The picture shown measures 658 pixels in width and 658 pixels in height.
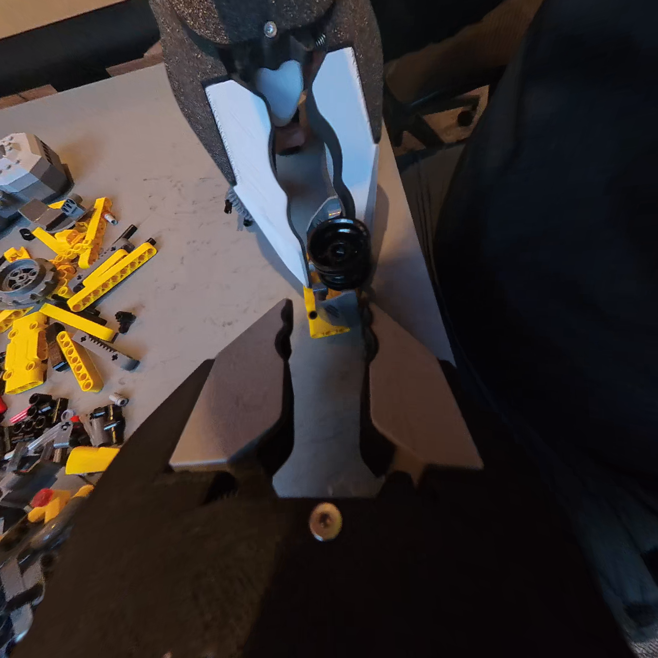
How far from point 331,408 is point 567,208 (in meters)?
0.16

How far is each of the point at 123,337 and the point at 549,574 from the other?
238 mm

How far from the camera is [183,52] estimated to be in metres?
0.12

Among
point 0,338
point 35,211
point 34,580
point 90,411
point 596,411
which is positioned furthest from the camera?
point 35,211

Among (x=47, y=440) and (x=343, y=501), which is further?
(x=47, y=440)

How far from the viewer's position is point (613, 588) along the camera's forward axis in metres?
0.19

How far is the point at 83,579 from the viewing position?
4.6 centimetres

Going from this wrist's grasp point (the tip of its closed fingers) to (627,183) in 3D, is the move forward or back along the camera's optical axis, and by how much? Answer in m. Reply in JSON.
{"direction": "back", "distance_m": 0.038}

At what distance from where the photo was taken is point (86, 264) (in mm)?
217

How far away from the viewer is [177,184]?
243 mm

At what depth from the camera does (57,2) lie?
0.27 m

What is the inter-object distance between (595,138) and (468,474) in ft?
0.52

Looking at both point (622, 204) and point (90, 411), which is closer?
point (622, 204)

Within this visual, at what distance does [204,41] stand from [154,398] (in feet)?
0.61

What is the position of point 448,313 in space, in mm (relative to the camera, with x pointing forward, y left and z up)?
(241, -104, 14)

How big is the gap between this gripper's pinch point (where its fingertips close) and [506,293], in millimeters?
110

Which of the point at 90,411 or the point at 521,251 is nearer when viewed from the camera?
the point at 521,251

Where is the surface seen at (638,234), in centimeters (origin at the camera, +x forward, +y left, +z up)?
(11.2, -12.6, 3.9)

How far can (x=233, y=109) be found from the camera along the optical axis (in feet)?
0.42

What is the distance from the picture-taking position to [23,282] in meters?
0.20

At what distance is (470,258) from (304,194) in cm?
13.3

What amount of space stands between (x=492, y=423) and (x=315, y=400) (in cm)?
10.3

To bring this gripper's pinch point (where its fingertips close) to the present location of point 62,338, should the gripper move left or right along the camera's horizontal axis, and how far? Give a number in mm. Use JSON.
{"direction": "left", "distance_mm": 189}

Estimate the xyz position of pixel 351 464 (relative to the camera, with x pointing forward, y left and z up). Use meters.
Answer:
(0.146, -0.012, -0.071)

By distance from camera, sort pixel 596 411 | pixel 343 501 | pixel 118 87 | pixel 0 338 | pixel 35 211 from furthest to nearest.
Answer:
pixel 118 87 → pixel 35 211 → pixel 0 338 → pixel 596 411 → pixel 343 501

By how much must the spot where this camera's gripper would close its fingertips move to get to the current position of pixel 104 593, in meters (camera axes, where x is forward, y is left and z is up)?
(-0.110, 0.034, -0.055)

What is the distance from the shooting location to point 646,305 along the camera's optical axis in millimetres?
113
